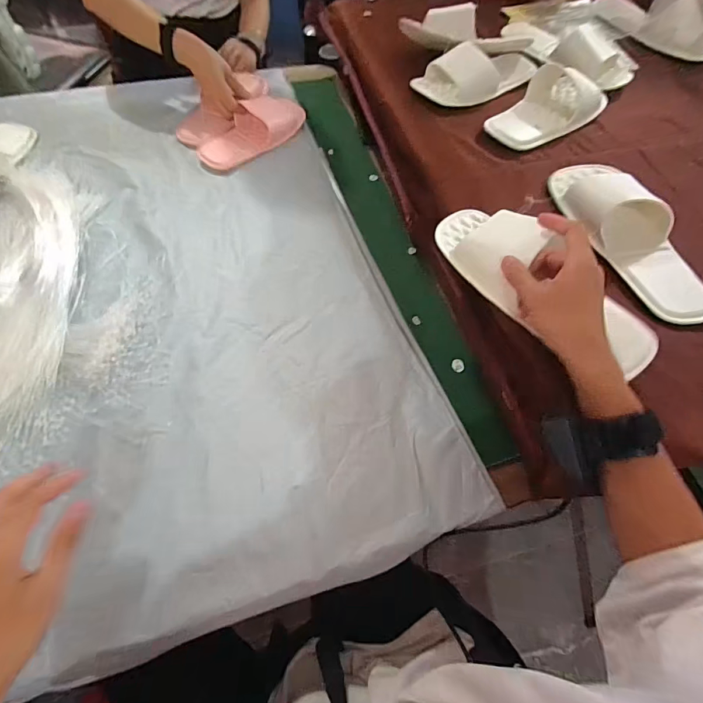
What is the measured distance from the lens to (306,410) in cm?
50.5

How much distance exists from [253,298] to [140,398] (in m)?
0.198

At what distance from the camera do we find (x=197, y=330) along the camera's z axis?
0.551 m

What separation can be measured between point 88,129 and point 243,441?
0.683 m

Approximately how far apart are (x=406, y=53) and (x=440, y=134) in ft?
0.668

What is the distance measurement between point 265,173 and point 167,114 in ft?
0.868

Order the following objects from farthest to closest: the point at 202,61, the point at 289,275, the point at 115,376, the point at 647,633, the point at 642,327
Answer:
1. the point at 202,61
2. the point at 289,275
3. the point at 115,376
4. the point at 642,327
5. the point at 647,633

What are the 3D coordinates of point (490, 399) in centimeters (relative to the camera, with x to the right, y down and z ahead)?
(18.0, 6.2, 52.6)

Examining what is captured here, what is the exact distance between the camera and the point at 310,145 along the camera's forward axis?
74.5 centimetres

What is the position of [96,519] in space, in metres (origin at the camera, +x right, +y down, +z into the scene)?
(-0.272, 0.179, 0.434)

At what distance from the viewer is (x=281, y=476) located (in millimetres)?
466

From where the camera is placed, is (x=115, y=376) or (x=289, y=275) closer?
(x=115, y=376)

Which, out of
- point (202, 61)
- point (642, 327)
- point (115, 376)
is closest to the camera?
point (642, 327)

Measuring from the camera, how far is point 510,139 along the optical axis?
611 millimetres

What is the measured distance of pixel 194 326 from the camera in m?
0.554

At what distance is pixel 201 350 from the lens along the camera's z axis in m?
0.540

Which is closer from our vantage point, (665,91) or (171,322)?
(171,322)

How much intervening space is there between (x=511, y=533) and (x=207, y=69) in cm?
121.1

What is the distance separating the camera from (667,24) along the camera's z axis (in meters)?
0.772

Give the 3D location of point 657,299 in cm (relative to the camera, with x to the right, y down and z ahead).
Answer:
(35.6, -6.0, 47.3)

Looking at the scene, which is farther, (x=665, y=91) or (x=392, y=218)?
(x=665, y=91)

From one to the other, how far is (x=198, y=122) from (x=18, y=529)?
2.355ft

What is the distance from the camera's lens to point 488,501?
0.469 m
